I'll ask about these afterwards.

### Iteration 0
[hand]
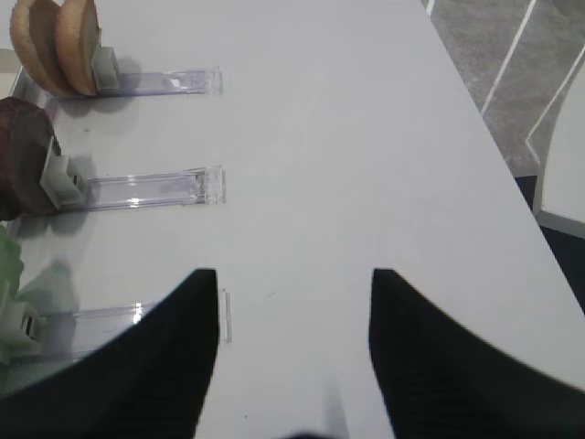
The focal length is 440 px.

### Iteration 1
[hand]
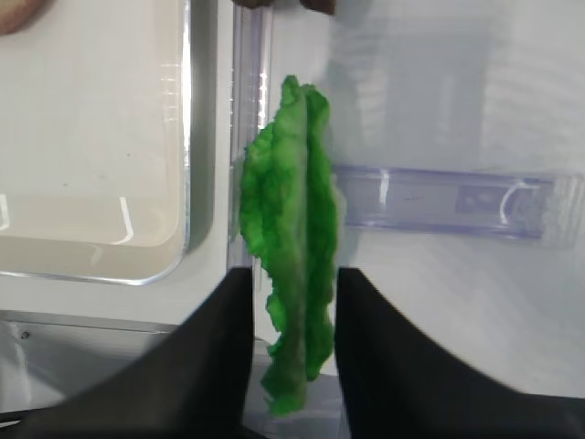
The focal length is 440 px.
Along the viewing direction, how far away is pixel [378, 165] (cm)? 23.6
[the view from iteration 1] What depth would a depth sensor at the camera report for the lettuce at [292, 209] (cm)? 11.8
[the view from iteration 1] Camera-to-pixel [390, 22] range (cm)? 21.6
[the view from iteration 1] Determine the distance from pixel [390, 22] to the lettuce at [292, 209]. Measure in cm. 14.0
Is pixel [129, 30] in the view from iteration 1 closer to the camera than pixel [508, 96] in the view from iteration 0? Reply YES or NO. YES
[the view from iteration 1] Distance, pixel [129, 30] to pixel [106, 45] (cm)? 1.4
